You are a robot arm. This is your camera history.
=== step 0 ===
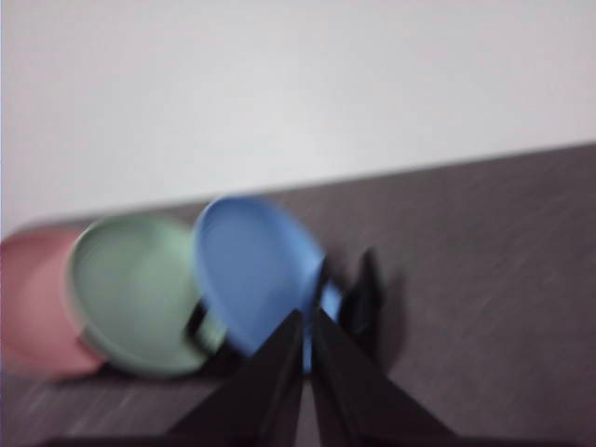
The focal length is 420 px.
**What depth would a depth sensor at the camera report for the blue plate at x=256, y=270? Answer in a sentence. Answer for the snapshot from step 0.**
The camera is 44.0 cm from the blue plate at x=256, y=270.

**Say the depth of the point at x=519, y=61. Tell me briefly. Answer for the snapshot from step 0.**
Around 64.3 cm.

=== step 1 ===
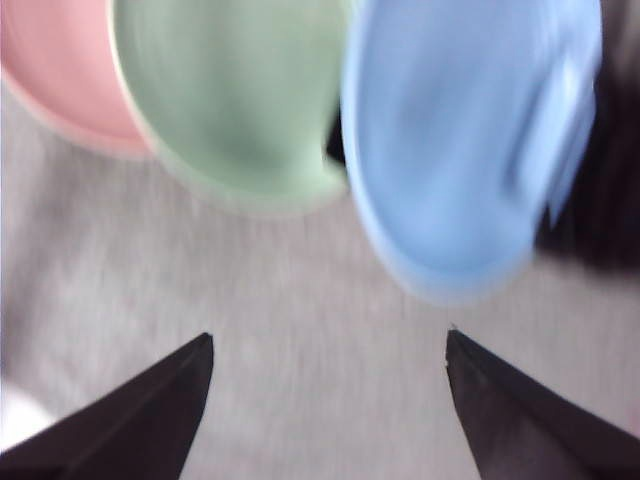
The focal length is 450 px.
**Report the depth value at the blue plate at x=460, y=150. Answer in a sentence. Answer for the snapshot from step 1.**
The blue plate at x=460, y=150 sits about 24.5 cm away.

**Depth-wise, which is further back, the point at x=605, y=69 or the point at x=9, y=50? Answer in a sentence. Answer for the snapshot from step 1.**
That's the point at x=9, y=50.

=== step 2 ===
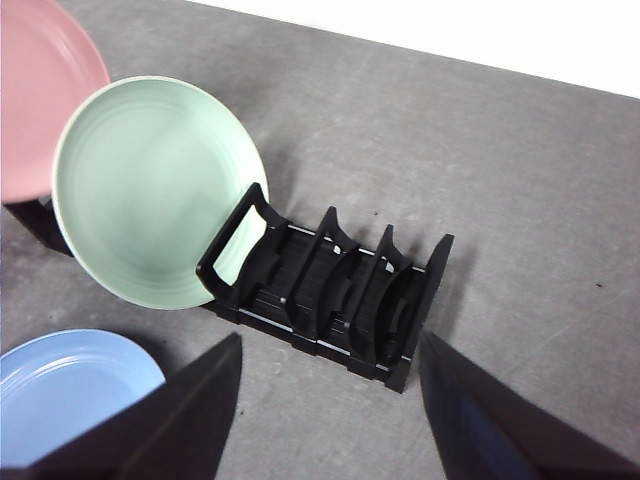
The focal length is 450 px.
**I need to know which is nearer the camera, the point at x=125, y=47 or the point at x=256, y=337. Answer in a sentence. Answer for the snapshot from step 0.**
It's the point at x=256, y=337.

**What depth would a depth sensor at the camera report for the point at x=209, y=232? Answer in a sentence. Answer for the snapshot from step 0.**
I'd say 40.4 cm.

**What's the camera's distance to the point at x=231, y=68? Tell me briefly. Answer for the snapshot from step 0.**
73.8 cm.

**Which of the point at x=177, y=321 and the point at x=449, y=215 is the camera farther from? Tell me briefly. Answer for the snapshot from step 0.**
Looks like the point at x=449, y=215.

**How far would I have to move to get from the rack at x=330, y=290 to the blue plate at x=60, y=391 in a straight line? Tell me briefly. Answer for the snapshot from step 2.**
Estimated: 25.0 cm.

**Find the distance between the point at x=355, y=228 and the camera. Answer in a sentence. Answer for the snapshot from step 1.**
The depth is 35.7 cm.

